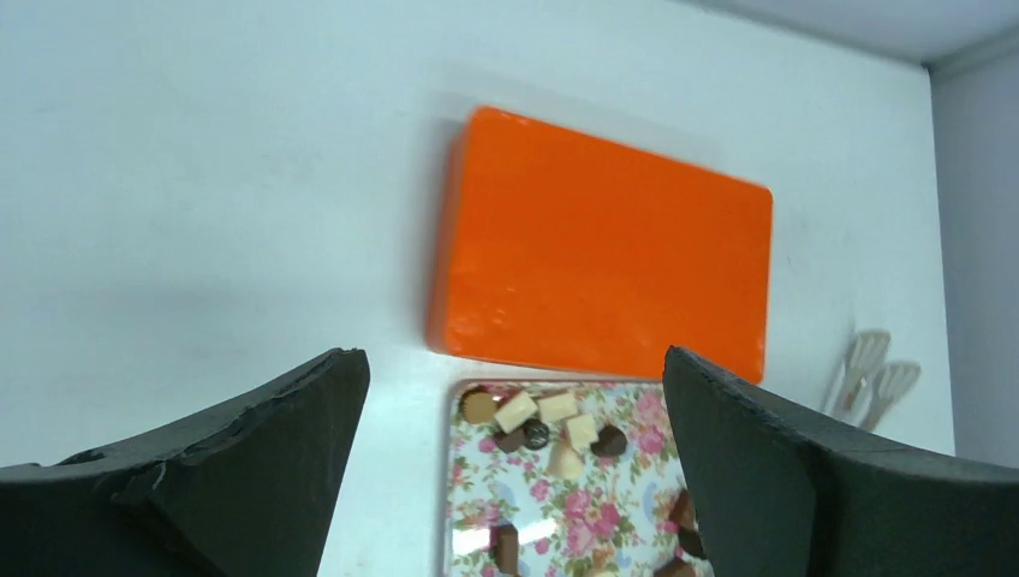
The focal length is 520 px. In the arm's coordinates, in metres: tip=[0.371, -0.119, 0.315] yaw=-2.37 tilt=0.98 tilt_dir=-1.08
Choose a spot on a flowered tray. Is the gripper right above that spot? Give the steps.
Flowered tray: at (589, 522)
Where the gripper would land: (372, 331)
Error right in the picture ~ 0.200 m
Error up in the picture ~ -0.179 m
Picture right, in the arm's axes = (cos(yaw), sin(yaw)) = (cos(-2.37), sin(-2.37)) = (-0.717, -0.697)
Picture up, in the arm's axes = (-sin(yaw), cos(yaw)) = (0.697, -0.717)
Move = error right * picture right + error up * picture up = 0.200 * (-0.717, -0.697) + (-0.179) * (0.697, -0.717) = (-0.268, -0.011) m
New position = tip + move = (0.371, -0.119) + (-0.268, -0.011) = (0.103, -0.130) m
Distance to move = sqrt((-0.268)**2 + (-0.011)**2) = 0.268 m
Lined up (within 0.02 m)? 0.268 >= 0.02, so no
